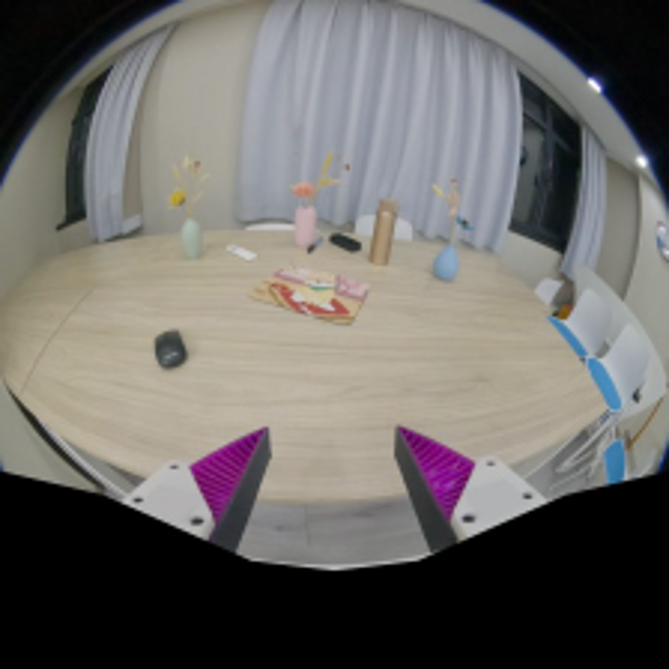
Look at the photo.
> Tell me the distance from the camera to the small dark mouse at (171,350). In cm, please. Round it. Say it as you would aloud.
Thirty-nine centimetres.
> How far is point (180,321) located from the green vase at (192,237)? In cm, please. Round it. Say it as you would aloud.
Thirty-four centimetres.
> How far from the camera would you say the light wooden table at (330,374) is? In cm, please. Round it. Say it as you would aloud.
Forty-four centimetres.
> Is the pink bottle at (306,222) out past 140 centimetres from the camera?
No.
